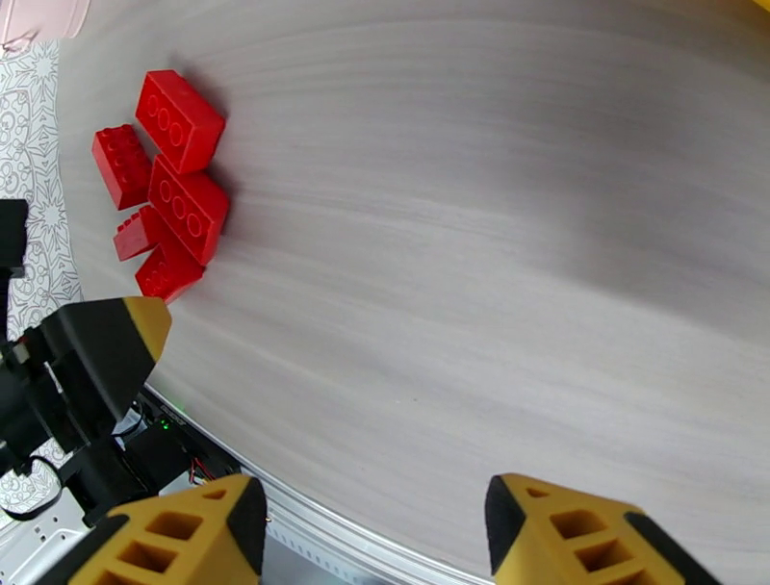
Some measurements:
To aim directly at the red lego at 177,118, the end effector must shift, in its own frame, up.
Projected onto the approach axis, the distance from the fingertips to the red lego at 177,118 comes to 0.136 m.
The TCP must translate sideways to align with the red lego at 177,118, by 0.106 m to the left.
